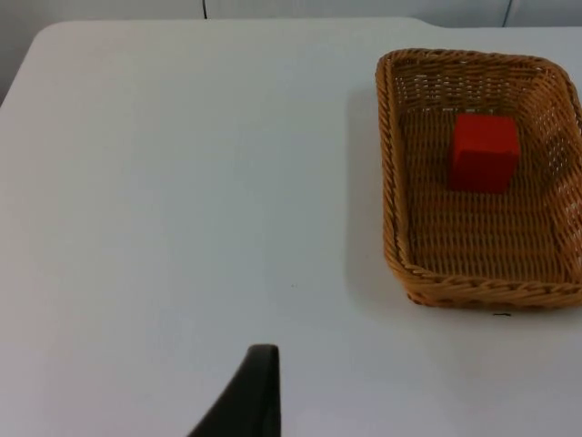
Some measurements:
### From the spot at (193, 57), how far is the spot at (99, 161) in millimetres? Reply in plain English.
Looks like 198 millimetres.

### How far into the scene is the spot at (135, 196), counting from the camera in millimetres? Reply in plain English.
The spot at (135, 196) sits about 536 millimetres away.

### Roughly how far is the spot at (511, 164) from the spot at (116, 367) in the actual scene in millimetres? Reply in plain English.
Roughly 364 millimetres in a straight line.

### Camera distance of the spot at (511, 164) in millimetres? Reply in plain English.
Roughly 485 millimetres from the viewpoint.

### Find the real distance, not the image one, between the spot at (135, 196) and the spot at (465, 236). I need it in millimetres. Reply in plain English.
Best guess: 307 millimetres.

